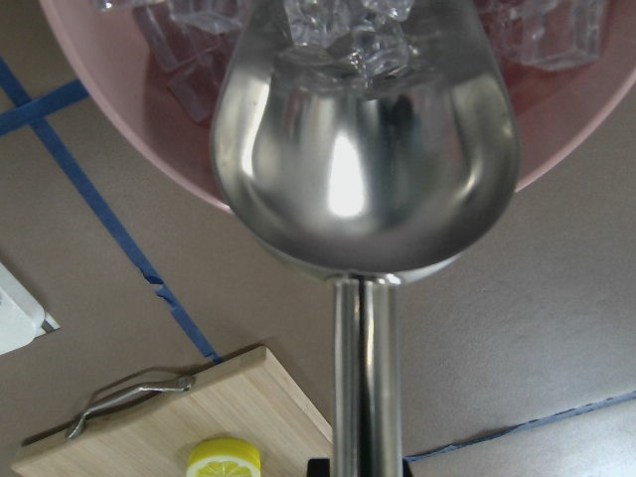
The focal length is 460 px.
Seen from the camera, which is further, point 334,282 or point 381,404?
point 334,282

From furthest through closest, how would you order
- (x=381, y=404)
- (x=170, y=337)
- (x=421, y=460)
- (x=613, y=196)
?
(x=421, y=460)
(x=170, y=337)
(x=613, y=196)
(x=381, y=404)

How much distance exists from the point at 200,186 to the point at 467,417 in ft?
1.127

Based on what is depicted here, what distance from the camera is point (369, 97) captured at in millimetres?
146

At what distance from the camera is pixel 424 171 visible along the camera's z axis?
144 mm

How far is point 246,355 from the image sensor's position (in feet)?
1.127

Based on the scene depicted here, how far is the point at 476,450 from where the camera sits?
1.415 ft

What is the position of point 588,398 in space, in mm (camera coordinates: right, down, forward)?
(236, 142, 401)

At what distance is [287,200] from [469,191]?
0.057 meters

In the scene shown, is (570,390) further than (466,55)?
Yes

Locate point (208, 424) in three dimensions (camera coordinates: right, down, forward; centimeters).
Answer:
(-8.8, 14.8, 36.2)

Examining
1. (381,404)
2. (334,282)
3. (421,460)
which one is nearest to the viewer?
(381,404)

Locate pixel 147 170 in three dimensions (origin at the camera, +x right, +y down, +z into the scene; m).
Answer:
(-0.100, -0.039, 0.267)

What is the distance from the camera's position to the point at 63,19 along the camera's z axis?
5.56 inches

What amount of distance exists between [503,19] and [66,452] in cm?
42.3

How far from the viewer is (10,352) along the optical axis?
33.4 cm

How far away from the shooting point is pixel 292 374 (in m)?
0.362

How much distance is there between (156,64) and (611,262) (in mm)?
317

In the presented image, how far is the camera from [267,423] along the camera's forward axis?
0.366 metres

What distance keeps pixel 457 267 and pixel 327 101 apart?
8.06 inches

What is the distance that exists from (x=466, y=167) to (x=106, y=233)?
0.230 meters

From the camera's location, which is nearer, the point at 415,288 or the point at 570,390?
the point at 415,288

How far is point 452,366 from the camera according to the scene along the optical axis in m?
0.369
